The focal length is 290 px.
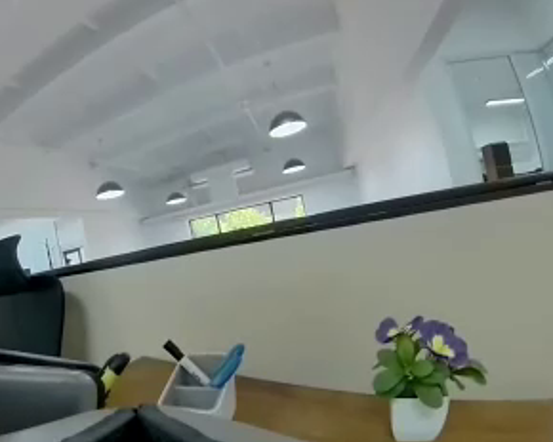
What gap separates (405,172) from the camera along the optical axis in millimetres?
3999

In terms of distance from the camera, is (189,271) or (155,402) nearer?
(155,402)

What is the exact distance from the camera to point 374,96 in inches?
156.72

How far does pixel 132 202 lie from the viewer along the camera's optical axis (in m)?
5.737

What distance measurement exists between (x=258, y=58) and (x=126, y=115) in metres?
2.258

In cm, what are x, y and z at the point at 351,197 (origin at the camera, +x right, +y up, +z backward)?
(147.4, 46.7, -610.0)

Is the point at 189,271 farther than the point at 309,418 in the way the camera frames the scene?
Yes

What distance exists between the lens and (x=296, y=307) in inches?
24.22

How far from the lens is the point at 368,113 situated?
4.384 m

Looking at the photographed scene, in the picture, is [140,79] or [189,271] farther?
[140,79]

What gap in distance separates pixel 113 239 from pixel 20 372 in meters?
6.199

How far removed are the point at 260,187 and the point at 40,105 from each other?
14.531 ft

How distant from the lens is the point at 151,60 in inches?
137.11

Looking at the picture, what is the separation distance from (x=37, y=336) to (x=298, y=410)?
683 mm

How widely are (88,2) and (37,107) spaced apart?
1.957 metres

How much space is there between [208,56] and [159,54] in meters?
0.702

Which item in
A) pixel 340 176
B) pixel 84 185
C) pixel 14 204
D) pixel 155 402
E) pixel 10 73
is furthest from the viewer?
pixel 340 176

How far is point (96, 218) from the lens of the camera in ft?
16.998

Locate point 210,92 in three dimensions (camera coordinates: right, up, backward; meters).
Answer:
(-0.928, 2.101, -4.542)

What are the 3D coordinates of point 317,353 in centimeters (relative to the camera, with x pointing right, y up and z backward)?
(9.9, -26.9, -60.0)

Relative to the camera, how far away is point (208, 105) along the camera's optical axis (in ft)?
15.930

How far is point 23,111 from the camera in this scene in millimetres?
3096

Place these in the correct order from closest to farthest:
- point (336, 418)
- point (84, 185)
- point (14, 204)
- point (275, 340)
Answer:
point (336, 418) < point (275, 340) < point (14, 204) < point (84, 185)
